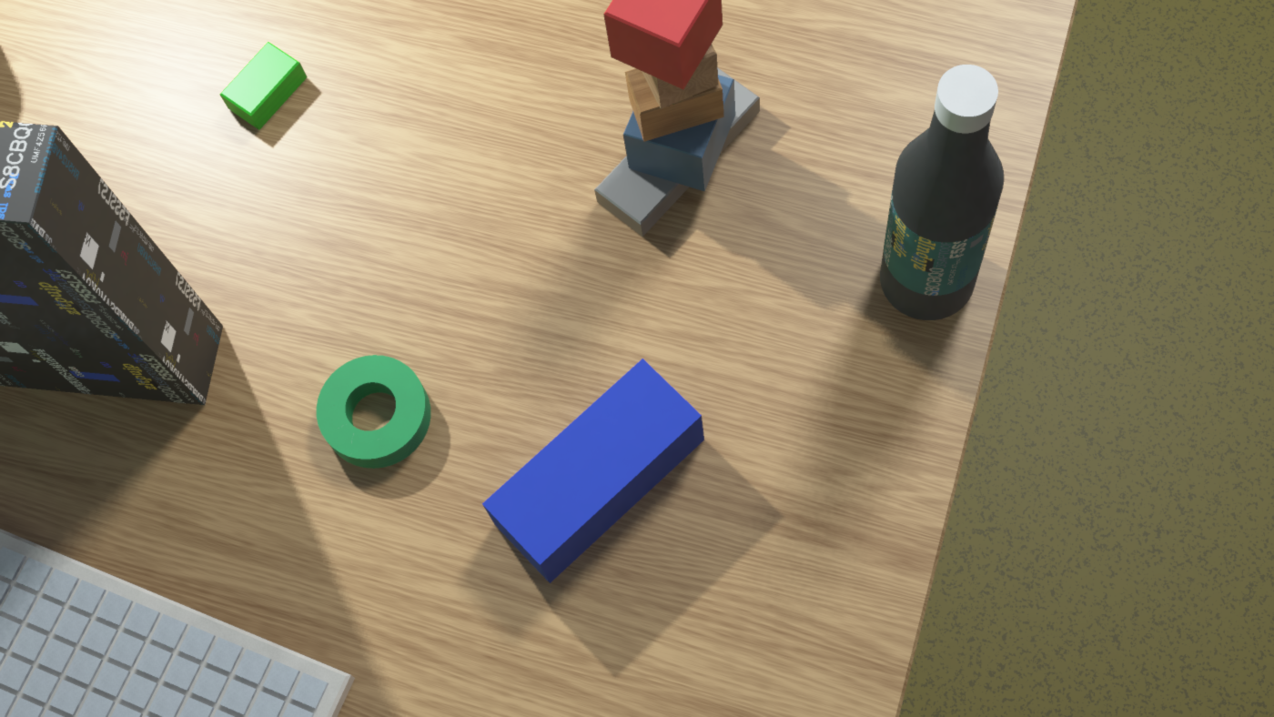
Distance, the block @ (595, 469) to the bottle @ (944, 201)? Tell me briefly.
About 25.3 cm apart.
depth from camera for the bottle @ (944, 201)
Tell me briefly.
Maybe 88.9 cm.
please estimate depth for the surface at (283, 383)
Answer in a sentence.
Its depth is about 104.8 cm.
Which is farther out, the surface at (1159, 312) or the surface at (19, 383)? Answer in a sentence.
The more distant is the surface at (1159, 312).
